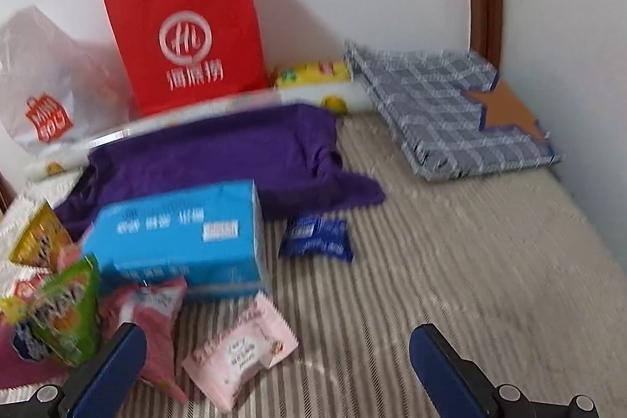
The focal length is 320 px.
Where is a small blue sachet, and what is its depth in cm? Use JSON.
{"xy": [311, 234], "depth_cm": 26.8}
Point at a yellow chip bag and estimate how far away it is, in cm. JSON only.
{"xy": [43, 239], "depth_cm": 25.2}
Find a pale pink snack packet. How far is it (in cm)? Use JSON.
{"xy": [259, 341], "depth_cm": 19.9}
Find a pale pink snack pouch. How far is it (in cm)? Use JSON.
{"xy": [151, 309], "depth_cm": 20.0}
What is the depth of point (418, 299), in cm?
22.7
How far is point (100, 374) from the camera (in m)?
0.074
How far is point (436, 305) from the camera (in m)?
0.220
